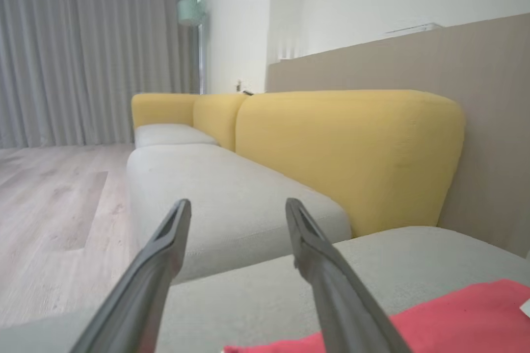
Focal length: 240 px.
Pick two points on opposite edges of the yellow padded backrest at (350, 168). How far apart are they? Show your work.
True span ~ 42.7 cm
Edges: (350, 90), (350, 218)
Apparent span = 218 - 90 = 128 px
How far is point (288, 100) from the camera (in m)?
1.08
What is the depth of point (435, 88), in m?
0.78
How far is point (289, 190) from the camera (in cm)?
77.0
